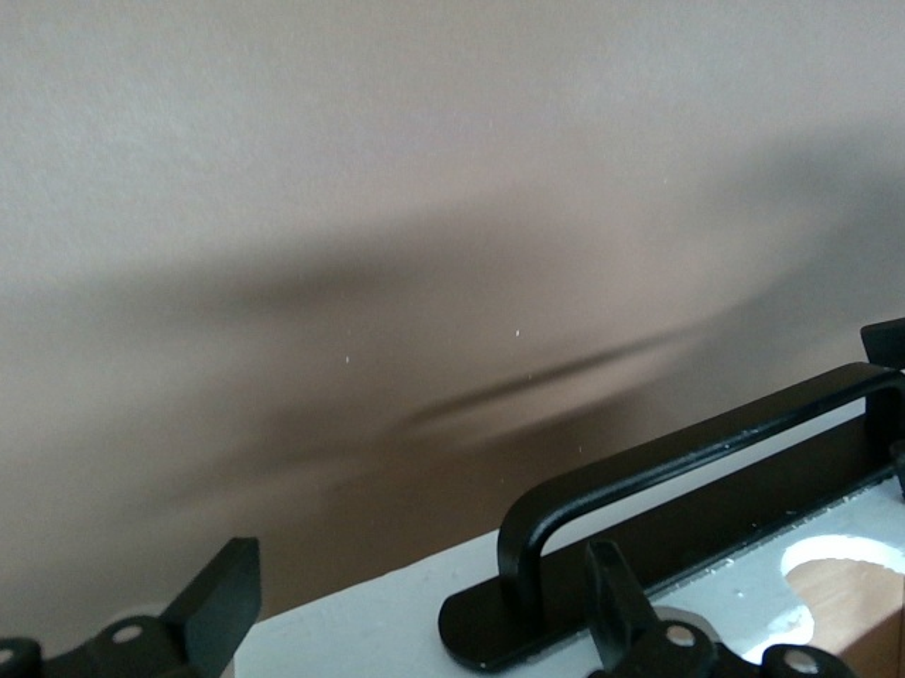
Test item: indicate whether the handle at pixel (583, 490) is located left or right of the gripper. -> right
